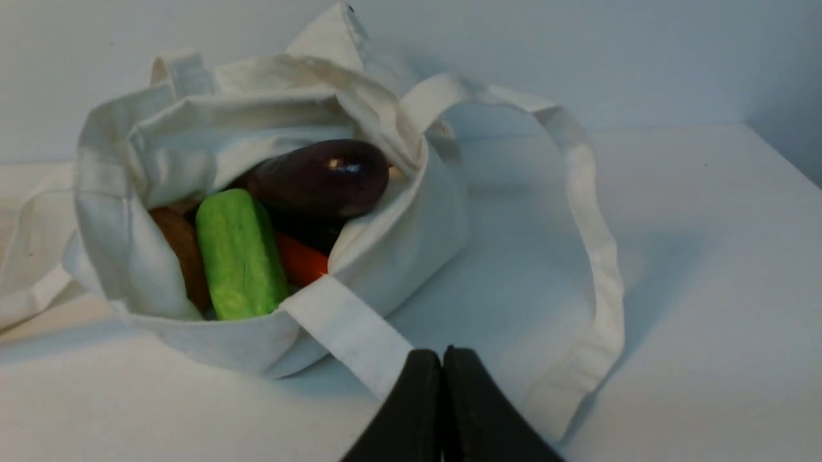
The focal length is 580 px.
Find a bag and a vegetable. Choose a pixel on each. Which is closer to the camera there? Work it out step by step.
Bag: at (172, 138), depth: about 38.1 cm
Vegetable: at (235, 233), depth: about 34.4 cm
Comparison: 34.4 < 38.1
Answer: vegetable
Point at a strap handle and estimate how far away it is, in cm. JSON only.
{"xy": [572, 377], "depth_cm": 31.0}
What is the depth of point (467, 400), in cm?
9.2
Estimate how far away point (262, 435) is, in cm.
30.1
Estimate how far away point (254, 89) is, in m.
0.381
